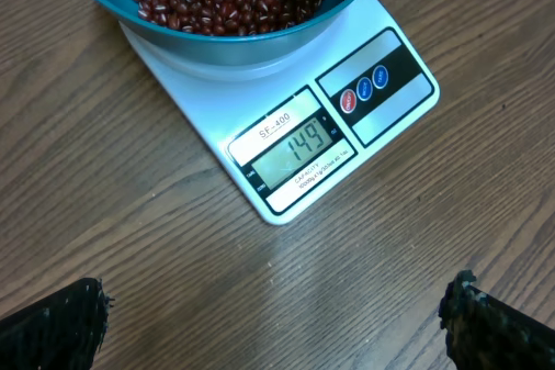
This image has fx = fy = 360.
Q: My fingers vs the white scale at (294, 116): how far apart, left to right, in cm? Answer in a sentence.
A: The sideways correction needed to align the end effector with the white scale is 0.9 centimetres right.
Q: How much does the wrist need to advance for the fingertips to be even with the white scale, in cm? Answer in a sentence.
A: Looking down the gripper's axis, the fingertips are behind the white scale by 14.9 centimetres.
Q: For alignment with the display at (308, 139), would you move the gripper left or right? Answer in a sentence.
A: Relative to my fingers, the display at (308, 139) is on my right.
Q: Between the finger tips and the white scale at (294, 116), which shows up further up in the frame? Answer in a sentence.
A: The white scale at (294, 116) is further up in the frame.
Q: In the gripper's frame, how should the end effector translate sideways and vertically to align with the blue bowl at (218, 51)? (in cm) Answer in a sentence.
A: In the gripper's frame, pointing the fingers straight at the blue bowl at (218, 51) calls for a shift of 2.7 centimetres left and 5.1 centimetres up.
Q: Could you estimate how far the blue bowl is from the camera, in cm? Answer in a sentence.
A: The distance from the camera to the blue bowl is 15.8 centimetres.
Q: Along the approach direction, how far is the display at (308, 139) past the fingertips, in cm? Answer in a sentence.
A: Ignoring sideways offset, the display at (308, 139) is ahead of the fingertips along the tool axis by 14.3 centimetres.
